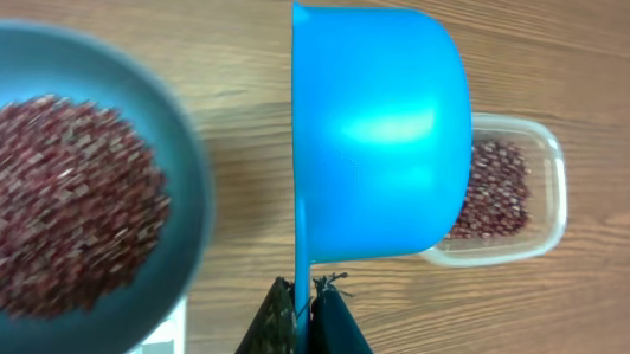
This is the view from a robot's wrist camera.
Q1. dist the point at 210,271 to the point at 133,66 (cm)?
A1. 16.8 centimeters

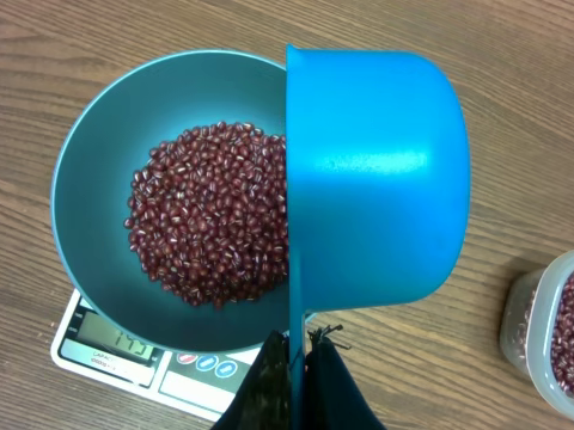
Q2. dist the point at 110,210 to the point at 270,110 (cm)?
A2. 12.0 centimeters

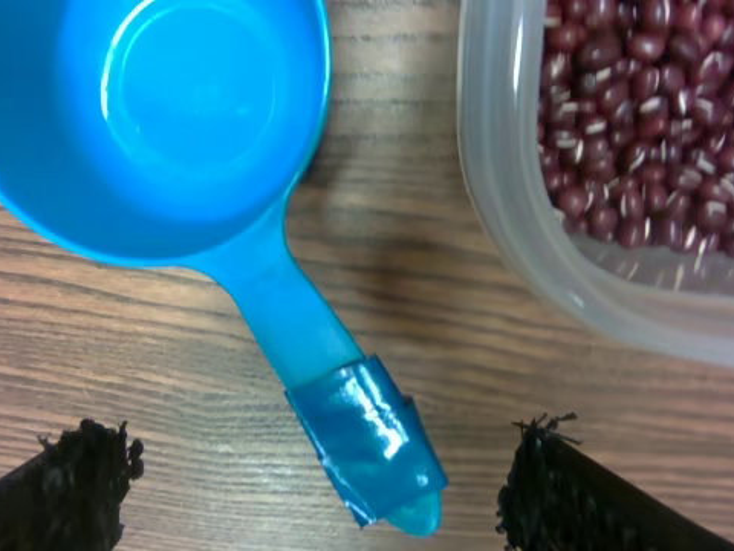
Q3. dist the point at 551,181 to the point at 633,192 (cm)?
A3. 2.0 centimeters

